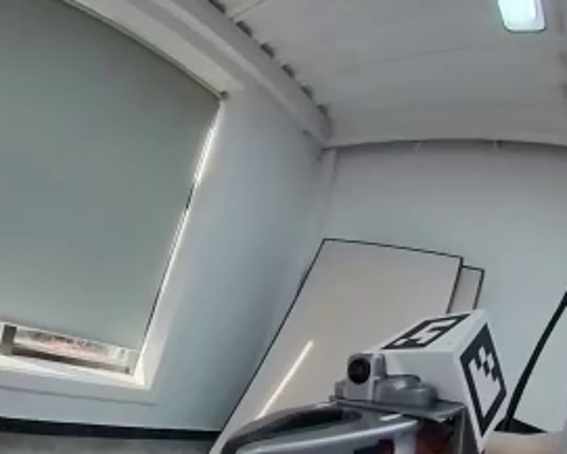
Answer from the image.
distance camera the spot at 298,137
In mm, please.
3092 millimetres
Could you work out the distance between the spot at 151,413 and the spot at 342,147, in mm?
2912 millimetres
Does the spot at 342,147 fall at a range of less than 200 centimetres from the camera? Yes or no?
no
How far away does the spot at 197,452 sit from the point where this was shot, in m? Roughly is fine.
1.90 metres
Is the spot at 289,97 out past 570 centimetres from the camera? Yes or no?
no
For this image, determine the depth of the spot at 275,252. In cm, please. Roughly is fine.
281 centimetres
